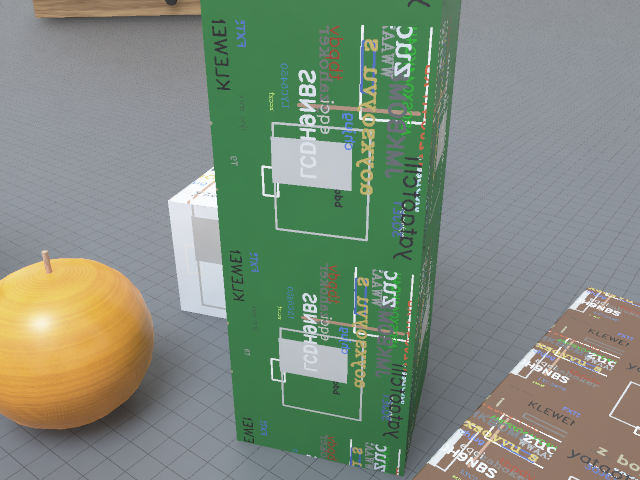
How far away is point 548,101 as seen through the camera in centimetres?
80.9

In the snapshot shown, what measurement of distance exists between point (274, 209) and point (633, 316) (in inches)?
6.34

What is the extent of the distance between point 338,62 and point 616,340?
15.8 centimetres

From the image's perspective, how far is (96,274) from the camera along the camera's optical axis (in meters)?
0.276

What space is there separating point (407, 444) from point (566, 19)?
4.828 feet

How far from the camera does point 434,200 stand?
23.8cm

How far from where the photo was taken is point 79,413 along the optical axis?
0.863 feet

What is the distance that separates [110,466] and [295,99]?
6.99 inches

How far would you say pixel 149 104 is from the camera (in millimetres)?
800

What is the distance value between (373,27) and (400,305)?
0.096m

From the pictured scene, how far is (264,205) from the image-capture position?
222mm

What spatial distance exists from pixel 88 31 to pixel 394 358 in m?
1.314

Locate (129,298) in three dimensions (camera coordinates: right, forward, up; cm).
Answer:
(-8.5, 27.8, -2.6)

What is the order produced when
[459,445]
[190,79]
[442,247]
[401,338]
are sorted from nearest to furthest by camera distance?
[459,445] → [401,338] → [442,247] → [190,79]

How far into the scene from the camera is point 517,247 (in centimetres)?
44.7

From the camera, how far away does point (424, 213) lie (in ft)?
0.678

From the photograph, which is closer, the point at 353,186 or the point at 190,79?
the point at 353,186

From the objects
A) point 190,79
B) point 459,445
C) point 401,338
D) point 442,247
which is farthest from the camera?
point 190,79

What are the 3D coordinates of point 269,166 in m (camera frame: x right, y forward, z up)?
(-0.017, 0.215, 0.025)

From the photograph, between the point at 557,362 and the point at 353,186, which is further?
the point at 557,362

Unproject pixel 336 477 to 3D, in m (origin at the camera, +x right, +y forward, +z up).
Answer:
(0.007, 0.262, -0.100)

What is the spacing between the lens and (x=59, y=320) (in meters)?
0.253

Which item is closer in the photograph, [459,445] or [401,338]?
[459,445]
